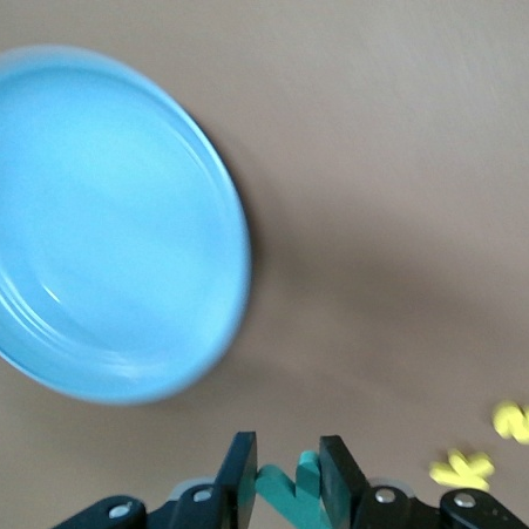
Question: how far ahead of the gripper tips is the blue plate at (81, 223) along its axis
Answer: 0.115 meters

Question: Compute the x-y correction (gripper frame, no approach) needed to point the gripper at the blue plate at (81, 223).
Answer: left: 0.133 meters, then up: 0.090 meters

